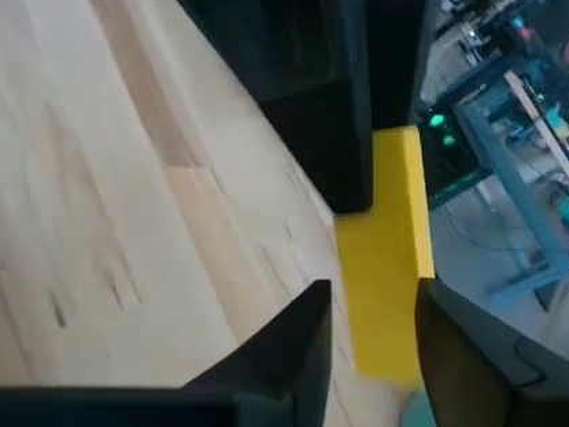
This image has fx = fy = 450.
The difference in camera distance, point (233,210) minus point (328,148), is 183 mm.
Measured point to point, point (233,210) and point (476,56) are 2891 mm apart.
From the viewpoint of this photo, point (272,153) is 366 mm away.
